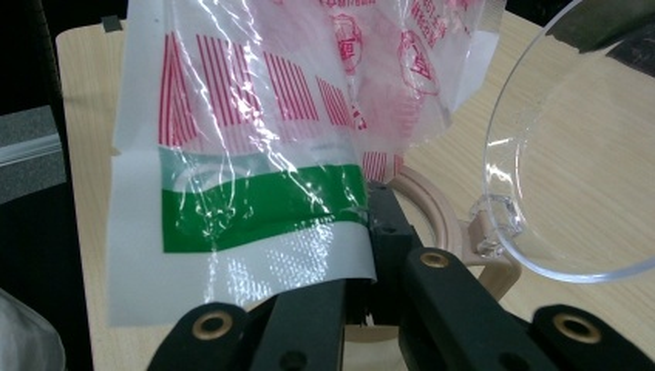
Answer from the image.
Depth reading at the point at (603, 274) in inches? Return JSON.
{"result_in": 3.4}
Roughly how far is the point at (331, 255) from the point at (587, 16) in the actual scene in inches? Return JSON.
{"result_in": 4.0}
How far off is the point at (510, 271) from the point at (603, 274) in inches? Return JSON.
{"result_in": 1.9}
the depth at the point at (587, 16) in inches? Return JSON.
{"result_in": 3.9}
Tell me the depth offset from the point at (334, 351) to the point at (247, 212). In inches, please. Return JSON.
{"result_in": 0.9}
